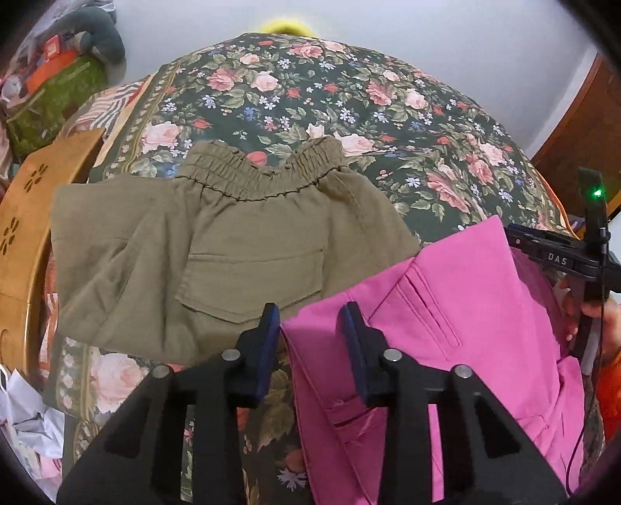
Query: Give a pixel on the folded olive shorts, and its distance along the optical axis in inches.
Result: x=217, y=248, 7.3 inches
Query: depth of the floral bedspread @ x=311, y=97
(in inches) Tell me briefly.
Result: Roughly 12.2 inches from the viewpoint.
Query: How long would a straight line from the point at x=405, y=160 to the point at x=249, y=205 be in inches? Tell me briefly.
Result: roughly 6.6 inches
